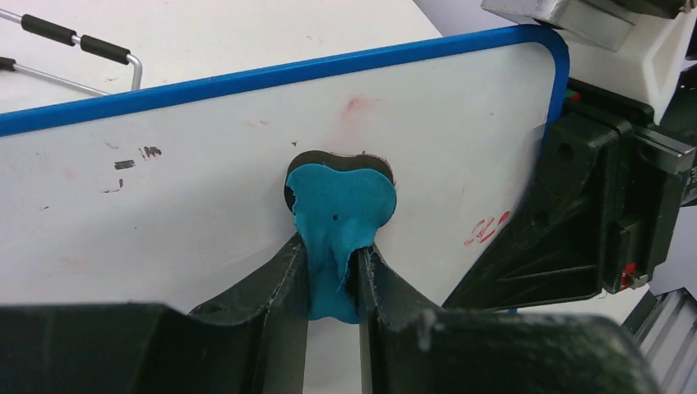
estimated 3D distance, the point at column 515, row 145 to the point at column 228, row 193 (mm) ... 129
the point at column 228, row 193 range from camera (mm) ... 143
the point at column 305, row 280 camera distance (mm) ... 119
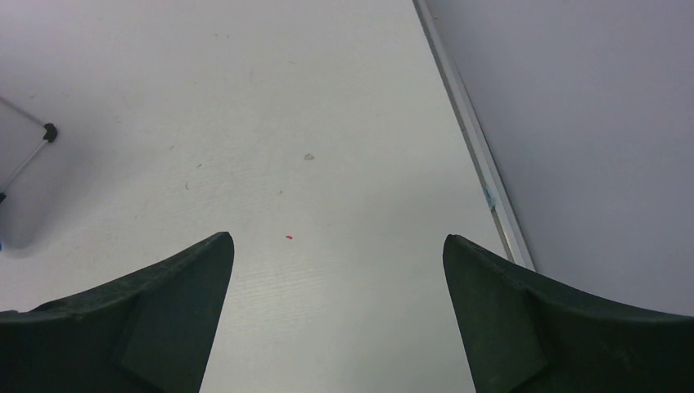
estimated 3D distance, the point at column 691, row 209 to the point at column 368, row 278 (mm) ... 251
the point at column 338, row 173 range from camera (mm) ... 406
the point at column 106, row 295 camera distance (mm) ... 77
